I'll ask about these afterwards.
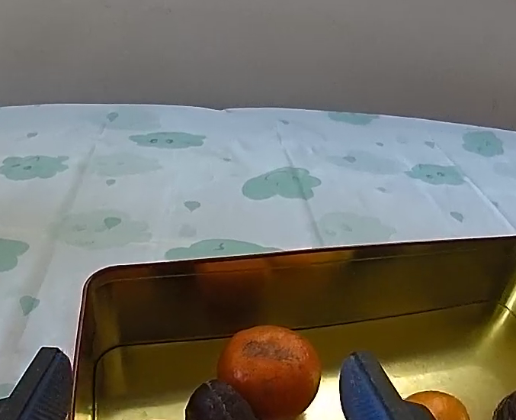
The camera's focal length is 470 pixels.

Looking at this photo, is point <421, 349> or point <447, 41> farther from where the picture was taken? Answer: point <447, 41>
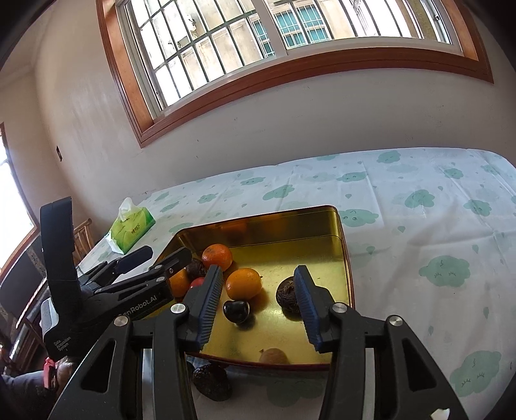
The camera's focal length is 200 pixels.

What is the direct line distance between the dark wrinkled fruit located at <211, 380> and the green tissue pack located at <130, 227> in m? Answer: 0.439m
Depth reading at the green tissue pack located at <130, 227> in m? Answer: 0.431m
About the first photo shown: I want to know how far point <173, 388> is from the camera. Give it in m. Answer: 0.191m
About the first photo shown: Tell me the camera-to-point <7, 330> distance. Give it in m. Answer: 0.207m
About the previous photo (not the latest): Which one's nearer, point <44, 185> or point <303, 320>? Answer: point <303, 320>
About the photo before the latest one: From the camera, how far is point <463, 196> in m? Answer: 0.379m
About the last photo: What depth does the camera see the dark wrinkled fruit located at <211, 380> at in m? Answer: 0.116m
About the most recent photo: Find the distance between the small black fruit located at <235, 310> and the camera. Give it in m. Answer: 0.183m
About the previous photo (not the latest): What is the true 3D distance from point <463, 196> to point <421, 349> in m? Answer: 0.199m
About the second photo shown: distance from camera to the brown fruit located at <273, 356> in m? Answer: 0.148m
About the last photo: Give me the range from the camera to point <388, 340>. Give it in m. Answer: 0.053m
